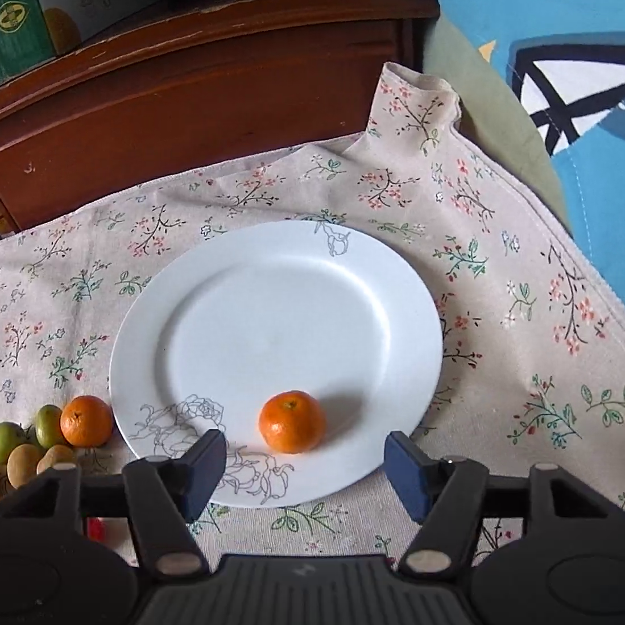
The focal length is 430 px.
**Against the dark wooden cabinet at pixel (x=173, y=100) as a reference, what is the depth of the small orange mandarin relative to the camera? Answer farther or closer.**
Closer

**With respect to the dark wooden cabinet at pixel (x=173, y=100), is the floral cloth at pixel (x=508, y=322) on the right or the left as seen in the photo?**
Right

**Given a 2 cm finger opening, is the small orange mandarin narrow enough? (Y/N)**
N

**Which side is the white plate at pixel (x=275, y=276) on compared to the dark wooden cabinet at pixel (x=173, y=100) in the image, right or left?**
Right

